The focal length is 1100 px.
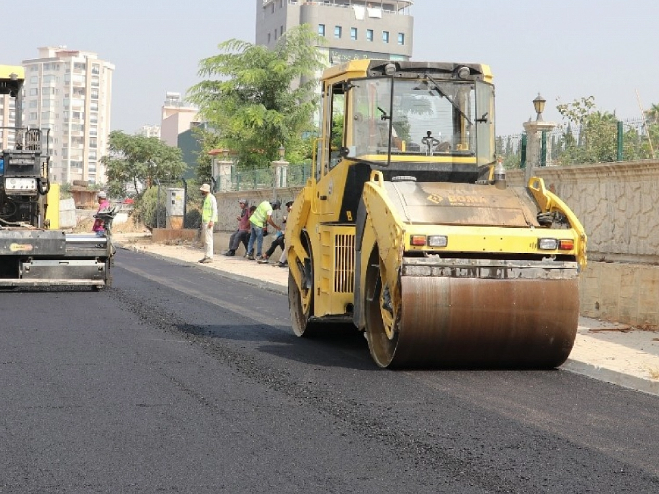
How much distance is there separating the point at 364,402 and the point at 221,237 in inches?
1082

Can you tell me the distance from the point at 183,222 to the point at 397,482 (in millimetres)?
35039

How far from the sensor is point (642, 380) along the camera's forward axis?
8.19 m

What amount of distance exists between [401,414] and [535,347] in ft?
6.93

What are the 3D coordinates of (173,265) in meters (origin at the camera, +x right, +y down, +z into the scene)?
(-3.55, 0.42, 24.92)

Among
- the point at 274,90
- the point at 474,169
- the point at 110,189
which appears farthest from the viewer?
the point at 110,189

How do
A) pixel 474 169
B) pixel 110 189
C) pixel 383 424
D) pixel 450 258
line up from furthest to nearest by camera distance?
1. pixel 110 189
2. pixel 474 169
3. pixel 450 258
4. pixel 383 424

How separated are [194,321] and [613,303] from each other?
495 centimetres

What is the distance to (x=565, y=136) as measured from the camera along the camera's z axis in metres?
15.2

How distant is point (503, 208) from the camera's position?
861 centimetres

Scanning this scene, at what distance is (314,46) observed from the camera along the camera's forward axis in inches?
1986

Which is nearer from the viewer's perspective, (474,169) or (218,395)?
(218,395)

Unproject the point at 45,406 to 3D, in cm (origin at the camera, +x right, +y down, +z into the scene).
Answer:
(-171, 96, 658)

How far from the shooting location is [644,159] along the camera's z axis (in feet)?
44.2

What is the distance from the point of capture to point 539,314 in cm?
820

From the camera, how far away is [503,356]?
8394 mm

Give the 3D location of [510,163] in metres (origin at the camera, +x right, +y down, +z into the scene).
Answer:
(2.69, -1.24, 16.45)

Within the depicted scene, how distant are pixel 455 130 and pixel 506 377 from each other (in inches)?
98.7

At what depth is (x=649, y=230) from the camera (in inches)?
517

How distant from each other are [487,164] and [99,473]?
569 cm

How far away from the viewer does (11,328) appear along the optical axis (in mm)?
10595

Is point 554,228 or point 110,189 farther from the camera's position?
point 110,189

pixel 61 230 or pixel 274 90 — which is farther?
pixel 274 90
